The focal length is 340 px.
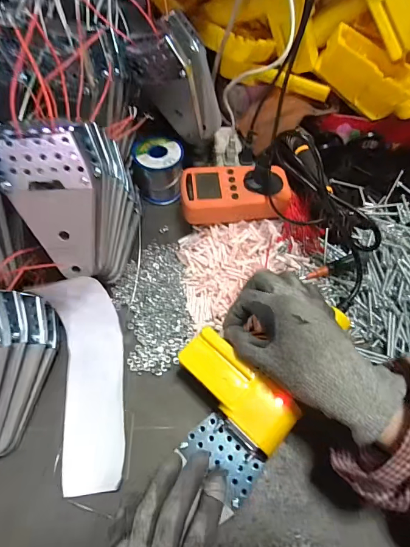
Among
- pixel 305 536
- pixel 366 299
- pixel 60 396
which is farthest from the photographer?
pixel 366 299

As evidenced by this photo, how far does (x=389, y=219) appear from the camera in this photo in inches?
16.84

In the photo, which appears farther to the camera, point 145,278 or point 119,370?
point 145,278

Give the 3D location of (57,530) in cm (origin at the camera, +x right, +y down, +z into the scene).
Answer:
(-12.3, 21.3, 28.6)

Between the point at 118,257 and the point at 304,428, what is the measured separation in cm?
26.9

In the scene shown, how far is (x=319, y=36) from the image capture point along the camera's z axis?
0.43 metres

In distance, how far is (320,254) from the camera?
41.5 cm

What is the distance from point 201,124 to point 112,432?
1.175 ft

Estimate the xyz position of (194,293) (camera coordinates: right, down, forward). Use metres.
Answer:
(-0.011, 0.023, 0.391)

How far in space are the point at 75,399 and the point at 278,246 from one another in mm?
276

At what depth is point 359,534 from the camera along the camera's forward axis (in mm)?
292

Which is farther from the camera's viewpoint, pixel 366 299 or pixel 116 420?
pixel 366 299

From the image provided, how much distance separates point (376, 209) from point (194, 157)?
10.38 inches

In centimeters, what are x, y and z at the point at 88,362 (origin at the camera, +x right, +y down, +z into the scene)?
(-11.6, 8.9, 34.4)

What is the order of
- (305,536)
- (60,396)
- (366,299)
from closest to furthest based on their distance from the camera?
(305,536) → (60,396) → (366,299)

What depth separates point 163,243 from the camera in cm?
44.2

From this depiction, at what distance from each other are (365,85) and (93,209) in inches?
14.43

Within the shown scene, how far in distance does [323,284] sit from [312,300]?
13.1 cm

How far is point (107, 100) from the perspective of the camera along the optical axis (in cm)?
36.7

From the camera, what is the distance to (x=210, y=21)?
0.43 metres

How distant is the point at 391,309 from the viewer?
0.37m

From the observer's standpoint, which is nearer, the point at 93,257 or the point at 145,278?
the point at 93,257

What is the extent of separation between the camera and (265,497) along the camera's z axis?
305 millimetres
